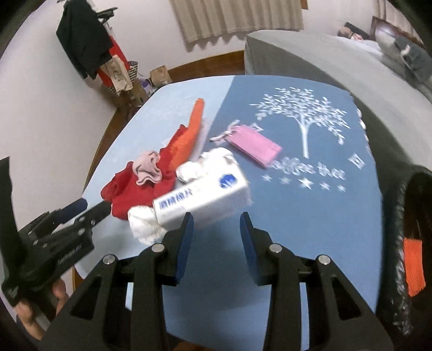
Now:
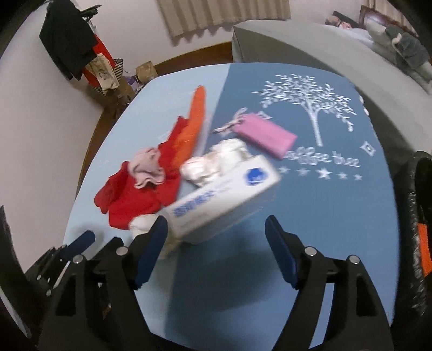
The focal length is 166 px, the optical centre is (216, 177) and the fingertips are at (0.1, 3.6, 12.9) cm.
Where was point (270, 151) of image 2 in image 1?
[256, 160]
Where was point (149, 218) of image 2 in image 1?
[145, 209]
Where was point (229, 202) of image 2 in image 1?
[202, 199]
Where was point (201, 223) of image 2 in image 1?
[177, 215]
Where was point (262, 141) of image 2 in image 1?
[249, 150]
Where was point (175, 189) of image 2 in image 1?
[170, 188]
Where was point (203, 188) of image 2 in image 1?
[184, 187]
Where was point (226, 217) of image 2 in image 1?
[201, 212]
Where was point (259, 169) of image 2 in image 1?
[232, 174]
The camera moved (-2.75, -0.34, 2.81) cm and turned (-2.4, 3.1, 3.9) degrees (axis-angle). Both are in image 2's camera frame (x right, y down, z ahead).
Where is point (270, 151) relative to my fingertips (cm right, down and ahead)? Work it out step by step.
Same point in image 1: (256, 160)
Lens distortion: small
Without the rotation = (256, 160) rotated by (2.4, -3.1, -3.9) degrees = (245, 151)
Parallax in x = 245 - 270 = -25 px
Pixels from centre = 245 - 216 = 29 px
Depth = (focal length × move right - pixels from centre × move ahead) / parallax = (166 × (-2.75) - 29 × 2.81) / (-25) = (-456.5 - 81.49) / (-25) = -537.99 / (-25) = 21.5 cm
Right of the camera ≈ 7.2 cm
Down from the camera ≈ -3.6 cm
From the fingertips = (right, down, depth) - fingertips = (7.2, -3.6, 21.5) - (0.1, 3.6, 12.9) = (7.1, -7.2, 8.6) cm
Is that point where the fingertips would close? no
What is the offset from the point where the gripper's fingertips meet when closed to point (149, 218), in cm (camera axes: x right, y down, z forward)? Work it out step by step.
Same point in image 1: (145, 209)
Lens distortion: too large to triangulate
Estimated depth ≈ 15.3 cm
Right of the camera ≈ -6.7 cm
Down from the camera ≈ 4.1 cm
From the fingertips = (right, down, depth) - fingertips = (-6.7, 4.1, 15.3) - (0.1, 3.6, 12.9) = (-6.8, 0.5, 2.4) cm
Is that point where the fingertips would close? no
